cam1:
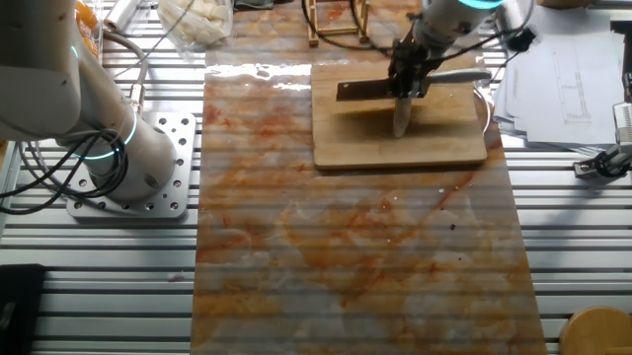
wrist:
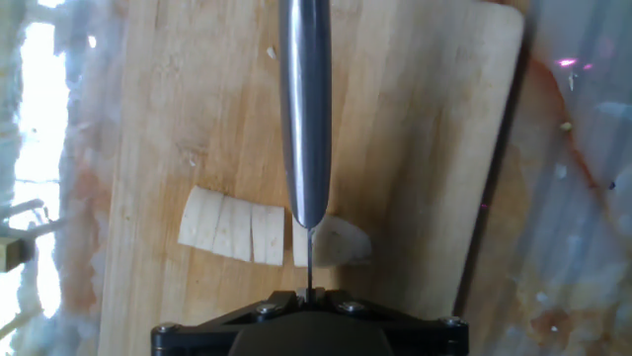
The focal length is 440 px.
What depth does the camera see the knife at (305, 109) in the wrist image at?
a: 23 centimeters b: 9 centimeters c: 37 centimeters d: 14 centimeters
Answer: d
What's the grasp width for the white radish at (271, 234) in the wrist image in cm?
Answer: 2 centimeters
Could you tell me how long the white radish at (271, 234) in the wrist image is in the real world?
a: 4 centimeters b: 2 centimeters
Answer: a
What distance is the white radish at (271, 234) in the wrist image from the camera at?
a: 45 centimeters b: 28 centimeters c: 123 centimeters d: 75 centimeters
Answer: b
